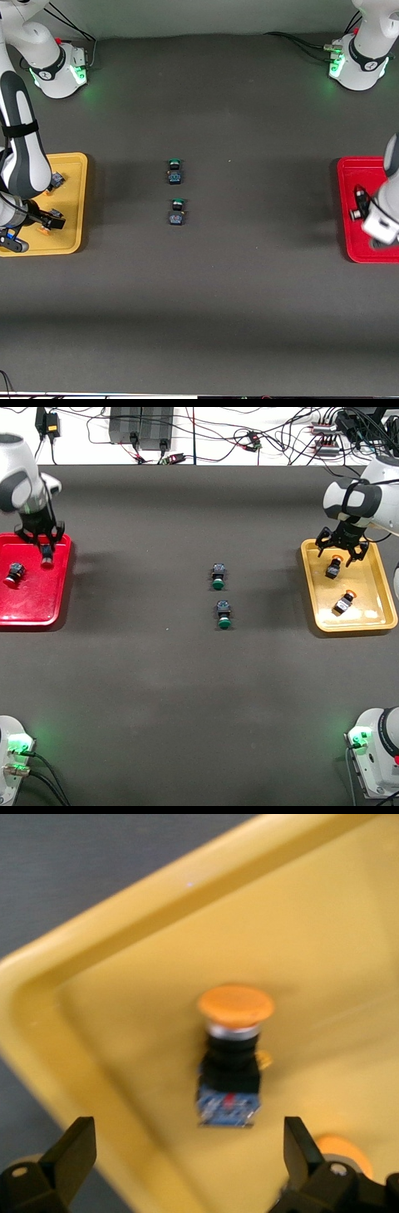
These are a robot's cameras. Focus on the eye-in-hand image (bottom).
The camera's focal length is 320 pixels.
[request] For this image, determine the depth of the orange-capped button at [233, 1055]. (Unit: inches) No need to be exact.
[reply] about 7 in
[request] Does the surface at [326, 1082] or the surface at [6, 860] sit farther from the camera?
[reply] the surface at [326, 1082]
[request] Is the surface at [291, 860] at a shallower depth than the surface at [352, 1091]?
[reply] yep
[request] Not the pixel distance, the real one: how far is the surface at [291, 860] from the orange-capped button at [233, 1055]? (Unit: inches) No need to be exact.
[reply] about 4 in
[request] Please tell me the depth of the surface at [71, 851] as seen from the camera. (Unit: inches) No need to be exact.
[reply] about 6 in
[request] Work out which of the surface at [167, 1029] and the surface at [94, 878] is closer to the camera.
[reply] the surface at [94, 878]
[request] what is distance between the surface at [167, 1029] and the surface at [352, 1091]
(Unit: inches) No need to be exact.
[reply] about 5 in
